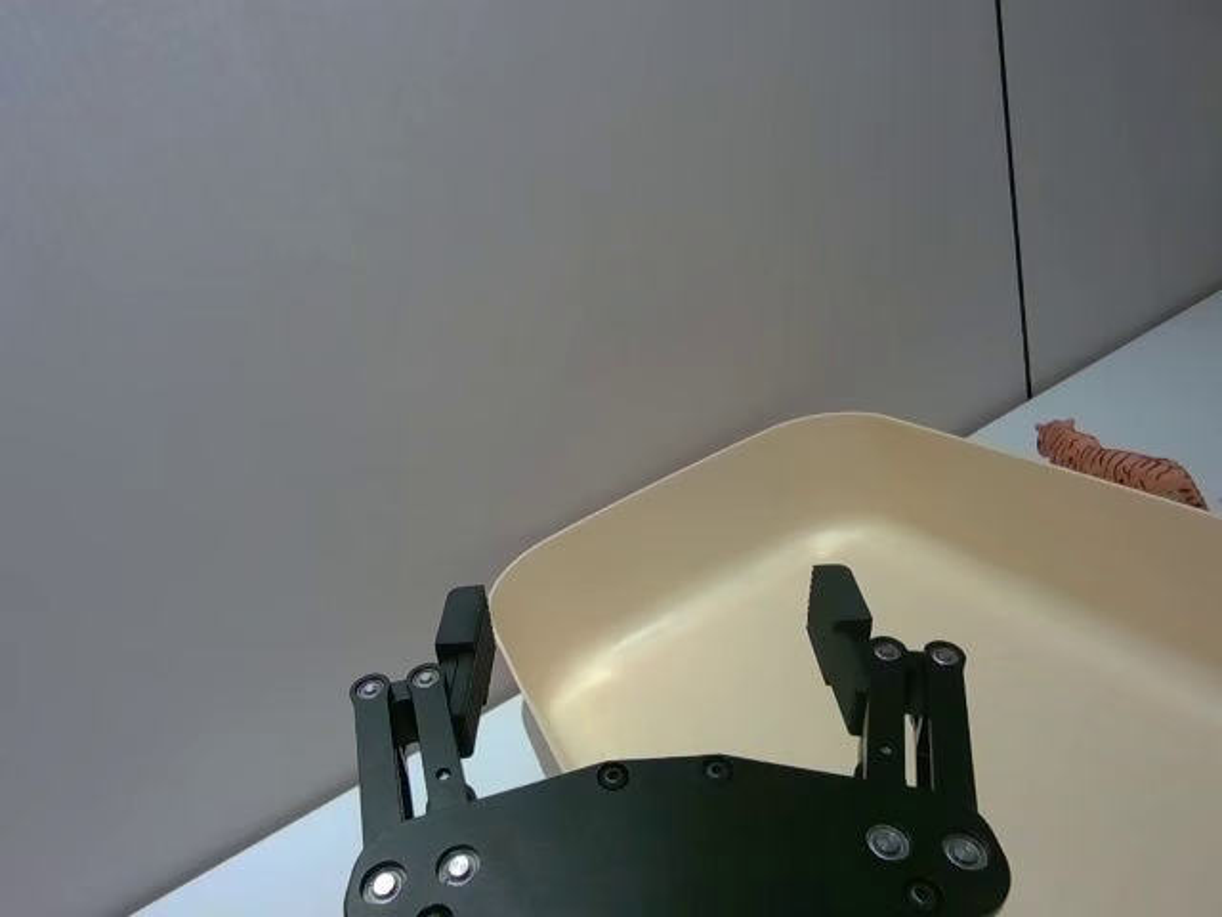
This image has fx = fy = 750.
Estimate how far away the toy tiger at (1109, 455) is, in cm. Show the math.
Actual size ≈ 8.1 cm
Opposite edges: (1037, 433), (1194, 481)
Apparent size = sqrt((1194 - 1037)^2 + (481 - 433)^2) = 164 px
Depth = focal length * actual size / apparent size = 750 * 8.1 / 164 = 37.0 cm
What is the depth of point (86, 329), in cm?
27.7
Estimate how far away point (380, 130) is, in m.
0.31
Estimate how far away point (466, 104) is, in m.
0.32
